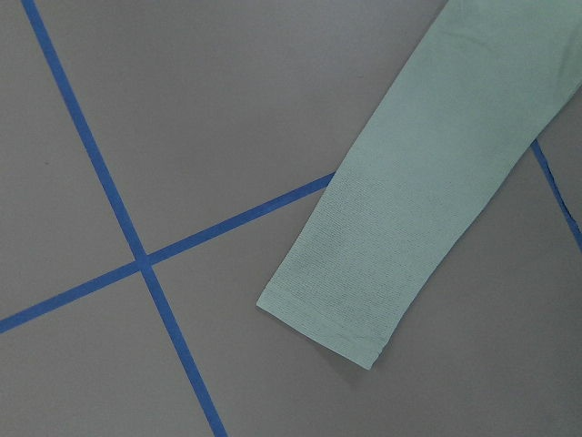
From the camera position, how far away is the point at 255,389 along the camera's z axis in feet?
1.221

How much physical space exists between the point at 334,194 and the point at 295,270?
8.0cm

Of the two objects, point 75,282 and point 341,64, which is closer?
point 75,282

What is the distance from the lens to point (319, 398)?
1.245ft

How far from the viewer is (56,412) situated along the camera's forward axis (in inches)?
13.68

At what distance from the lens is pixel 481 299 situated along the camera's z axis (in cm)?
41.0

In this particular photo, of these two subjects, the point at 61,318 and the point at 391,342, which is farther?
the point at 391,342

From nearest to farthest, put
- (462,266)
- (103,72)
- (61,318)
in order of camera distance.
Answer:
(61,318) → (103,72) → (462,266)

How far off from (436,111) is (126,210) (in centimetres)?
31.1

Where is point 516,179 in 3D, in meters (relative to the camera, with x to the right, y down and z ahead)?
(0.228, -0.042, 0.428)

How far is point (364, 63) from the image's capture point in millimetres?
419

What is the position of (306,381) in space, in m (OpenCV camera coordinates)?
(0.014, 0.144, 0.379)

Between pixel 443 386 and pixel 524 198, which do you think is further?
pixel 524 198

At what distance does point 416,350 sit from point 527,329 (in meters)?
0.116

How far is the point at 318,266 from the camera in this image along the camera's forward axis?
39.0 cm

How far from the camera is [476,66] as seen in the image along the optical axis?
434mm

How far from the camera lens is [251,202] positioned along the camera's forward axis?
0.389 meters

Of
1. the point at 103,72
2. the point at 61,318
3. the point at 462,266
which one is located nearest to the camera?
the point at 61,318

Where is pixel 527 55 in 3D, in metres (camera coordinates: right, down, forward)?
(0.249, -0.175, 0.445)

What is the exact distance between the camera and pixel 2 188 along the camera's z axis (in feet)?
1.176

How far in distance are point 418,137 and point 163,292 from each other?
0.282m

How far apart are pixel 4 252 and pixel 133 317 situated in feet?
0.393

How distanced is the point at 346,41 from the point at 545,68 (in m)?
0.216
